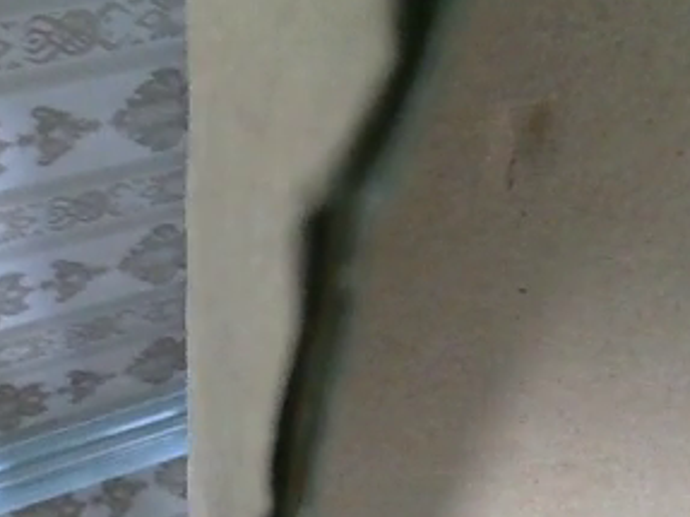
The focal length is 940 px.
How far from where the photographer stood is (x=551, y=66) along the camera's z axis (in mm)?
90

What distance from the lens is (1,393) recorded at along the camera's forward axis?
2.361ft

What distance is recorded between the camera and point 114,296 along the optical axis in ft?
2.273

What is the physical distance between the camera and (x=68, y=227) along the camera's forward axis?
24.22 inches

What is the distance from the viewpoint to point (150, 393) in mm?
822

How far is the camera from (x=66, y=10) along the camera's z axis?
0.488 m

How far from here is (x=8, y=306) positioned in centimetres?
64.7
